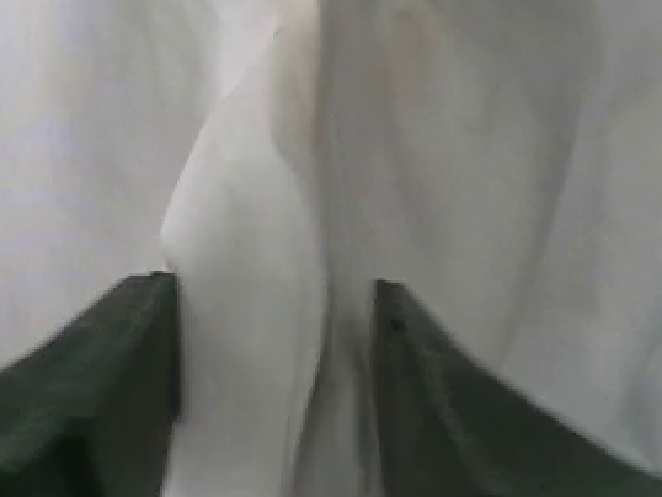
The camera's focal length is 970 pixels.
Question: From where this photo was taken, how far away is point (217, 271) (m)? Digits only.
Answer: 0.138

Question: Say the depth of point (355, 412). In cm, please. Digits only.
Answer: 14.9

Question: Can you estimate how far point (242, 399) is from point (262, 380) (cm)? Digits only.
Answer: 0.4

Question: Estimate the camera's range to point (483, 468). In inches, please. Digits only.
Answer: 3.2

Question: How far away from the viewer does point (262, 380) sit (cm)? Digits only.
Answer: 13.8

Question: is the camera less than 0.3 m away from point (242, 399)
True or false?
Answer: true

